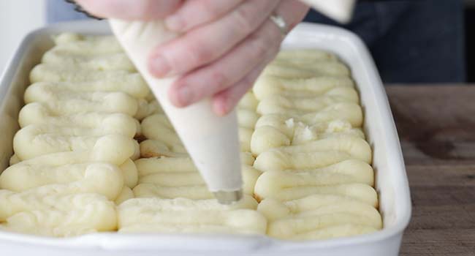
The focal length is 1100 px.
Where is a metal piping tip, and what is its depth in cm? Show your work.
Location: (228, 196)
Edge pixels: (215, 197), (242, 195)
Apparent size = √((242 − 215)² + (197 − 195)²) = 27 px
True size ≈ 2.2 cm
Distance = focal length × true size / apparent size = 1100 × 2.2 / 27 = 89.6 cm
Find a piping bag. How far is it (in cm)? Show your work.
Location: (192, 118)
Edge pixels: (125, 20), (240, 197)
Apparent size = √((240 − 125)² + (197 − 20)²) = 211 px
True size ≈ 16.1 cm
Distance = focal length × true size / apparent size = 1100 × 16.1 / 211 = 83.9 cm
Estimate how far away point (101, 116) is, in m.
1.06
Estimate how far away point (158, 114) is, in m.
1.12
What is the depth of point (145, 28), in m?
0.79
